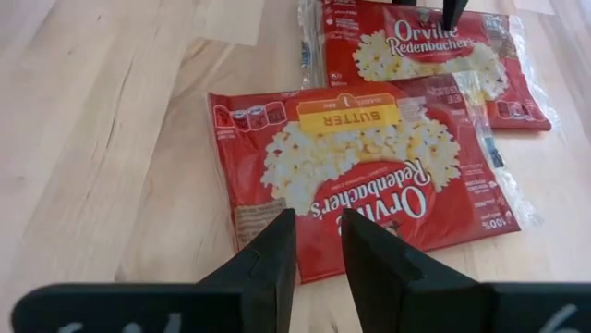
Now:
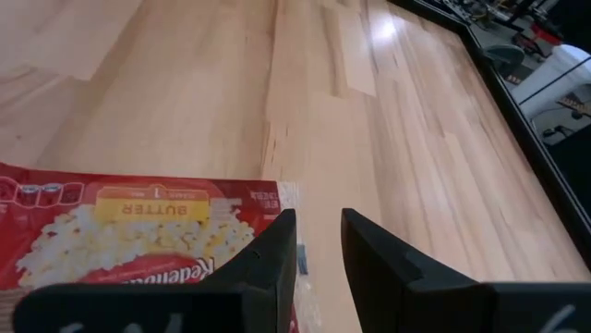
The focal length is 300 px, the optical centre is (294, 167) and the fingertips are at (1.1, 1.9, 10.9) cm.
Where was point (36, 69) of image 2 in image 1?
[208, 42]
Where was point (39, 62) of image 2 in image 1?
[207, 34]
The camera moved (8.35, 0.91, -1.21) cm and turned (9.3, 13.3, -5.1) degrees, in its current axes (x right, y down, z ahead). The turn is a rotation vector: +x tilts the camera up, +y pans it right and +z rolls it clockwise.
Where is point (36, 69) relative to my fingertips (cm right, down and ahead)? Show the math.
In image 1: (208, 42)
Lens distortion: small
With the camera's turn undone = (208, 42) rotated by (-9.3, -13.3, 5.1) degrees = (144, 77)
Parallax in x = 144 - 36 = 108 px
Pixels from centre = 144 - 294 = -150 px
Depth = (focal length * move right - pixels from centre * move ahead) / parallax = (300 * 8.35 - (-150) * (-1.21)) / 108 = (2505 - 181.5) / 108 = 2323.5 / 108 = 21.5 cm
Right of the camera: about -18.7 cm
Down from the camera: about -7.1 cm
Offset = (right, down, depth) - fingertips = (-18.7, -7.1, 21.5) - (1.1, 1.9, 10.9) = (-19.8, -9.0, 10.6) cm
Would the fingertips close on that exact spot? no
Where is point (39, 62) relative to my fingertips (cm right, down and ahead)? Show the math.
In image 1: (207, 34)
Lens distortion: small
With the camera's turn undone = (207, 34) rotated by (-9.3, -13.3, 5.1) degrees = (144, 69)
Parallax in x = 144 - 39 = 105 px
Pixels from centre = 144 - 294 = -150 px
Depth = (focal length * move right - pixels from centre * move ahead) / parallax = (300 * 8.35 - (-150) * (-1.21)) / 105 = (2505 - 181.5) / 105 = 2323.5 / 105 = 22.1 cm
Right of the camera: about -19.1 cm
Down from the camera: about -7.9 cm
Offset = (right, down, depth) - fingertips = (-19.1, -7.9, 22.1) - (1.1, 1.9, 10.9) = (-20.2, -9.8, 11.2) cm
Would the fingertips close on that exact spot? no
